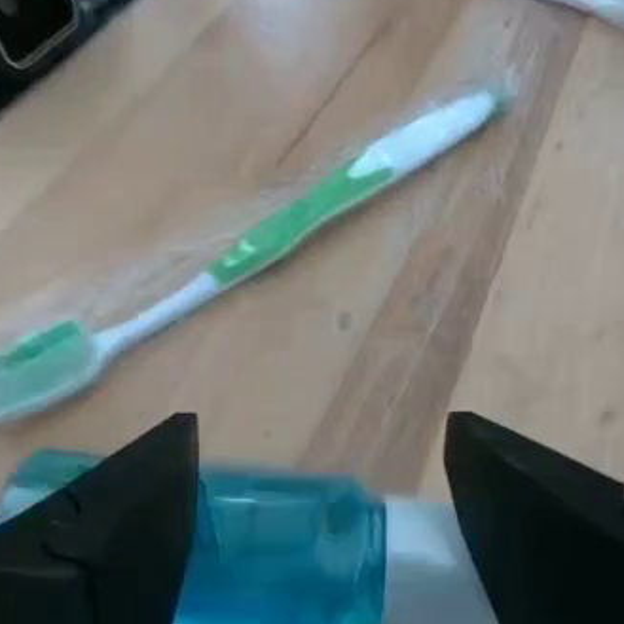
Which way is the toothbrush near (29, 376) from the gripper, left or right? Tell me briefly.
Left, no doubt.
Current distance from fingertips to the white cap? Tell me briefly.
Close to 36 millimeters.
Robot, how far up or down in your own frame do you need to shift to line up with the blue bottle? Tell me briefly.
The blue bottle is 19 millimeters down.
